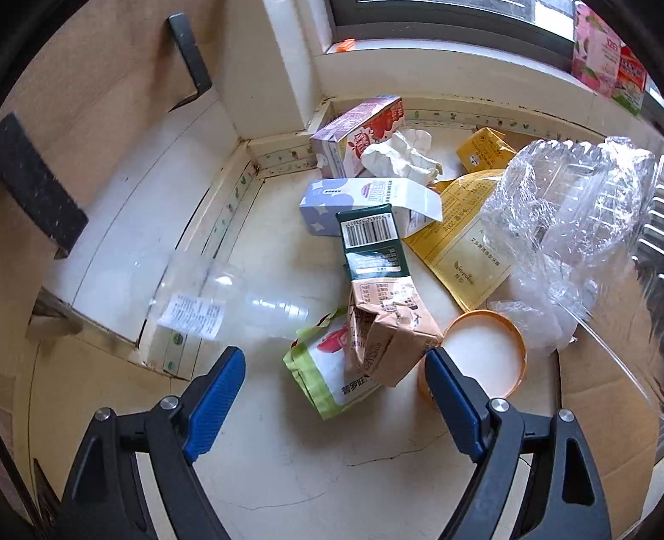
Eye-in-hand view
the spot at pixel (x=398, y=413) observed depth ... 14.2 centimetres
the spot at pixel (x=205, y=471) observed depth ... 13.5 centimetres
the spot at pixel (x=353, y=102) observed depth ... 31.2 centimetres
the spot at pixel (x=401, y=129) observed depth ... 30.1 centimetres
the spot at pixel (x=228, y=477) observed depth ... 13.2 centimetres
the spot at pixel (x=155, y=116) observed depth ... 13.5 centimetres
